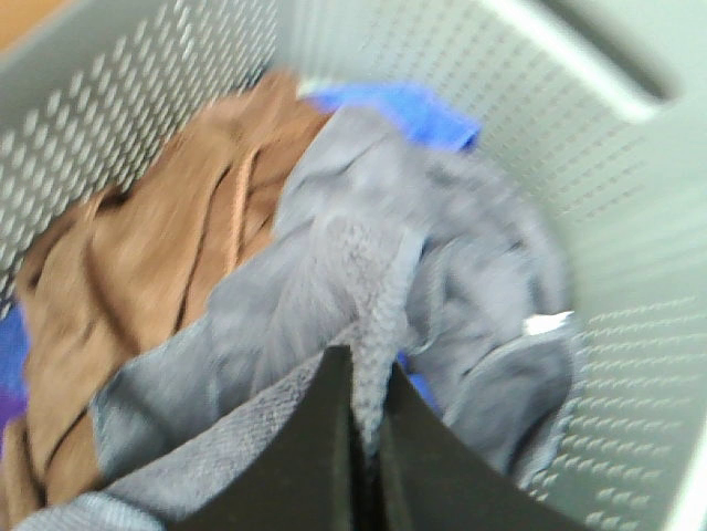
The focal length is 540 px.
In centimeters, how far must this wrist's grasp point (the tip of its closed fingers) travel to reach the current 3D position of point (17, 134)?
15.2

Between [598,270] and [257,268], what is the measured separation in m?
0.196

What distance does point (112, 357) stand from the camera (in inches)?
9.41

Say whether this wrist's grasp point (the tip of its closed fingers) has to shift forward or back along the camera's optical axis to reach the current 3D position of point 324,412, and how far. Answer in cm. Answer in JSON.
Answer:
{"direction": "back", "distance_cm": 3.2}

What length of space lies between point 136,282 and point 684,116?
9.90 inches

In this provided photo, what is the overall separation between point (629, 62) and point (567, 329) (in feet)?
0.437

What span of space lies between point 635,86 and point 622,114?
0.014 m

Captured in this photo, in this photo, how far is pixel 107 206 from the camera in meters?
0.259

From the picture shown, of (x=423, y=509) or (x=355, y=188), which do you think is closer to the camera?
(x=423, y=509)

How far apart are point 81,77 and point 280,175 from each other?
10.0cm

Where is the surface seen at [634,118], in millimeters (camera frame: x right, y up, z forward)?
(131, 56, 254)

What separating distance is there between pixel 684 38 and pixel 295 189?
0.579 ft

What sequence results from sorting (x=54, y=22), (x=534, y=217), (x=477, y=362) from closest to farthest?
(x=54, y=22), (x=477, y=362), (x=534, y=217)

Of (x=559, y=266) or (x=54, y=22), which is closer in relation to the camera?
(x=54, y=22)

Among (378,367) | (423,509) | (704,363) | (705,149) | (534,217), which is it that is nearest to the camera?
(423,509)

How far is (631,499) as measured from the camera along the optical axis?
20.2 cm

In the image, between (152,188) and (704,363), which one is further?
(152,188)

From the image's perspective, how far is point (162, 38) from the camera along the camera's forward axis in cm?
22.3

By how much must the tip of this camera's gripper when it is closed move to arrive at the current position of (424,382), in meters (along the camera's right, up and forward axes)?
(0.037, -0.040, 0.156)

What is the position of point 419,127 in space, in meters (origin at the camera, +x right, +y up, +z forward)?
(0.039, 0.065, 0.313)

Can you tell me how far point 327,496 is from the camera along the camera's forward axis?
0.066 m

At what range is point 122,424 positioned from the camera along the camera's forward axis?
0.232 meters

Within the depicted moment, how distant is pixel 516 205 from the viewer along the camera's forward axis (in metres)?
0.316

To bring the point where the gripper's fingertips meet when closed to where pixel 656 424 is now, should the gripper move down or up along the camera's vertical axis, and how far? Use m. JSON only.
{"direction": "down", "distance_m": 0.040}

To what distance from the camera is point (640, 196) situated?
0.917 ft

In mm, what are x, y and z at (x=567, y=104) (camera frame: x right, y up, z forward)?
(107, 68, 272)

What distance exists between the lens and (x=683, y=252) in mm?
259
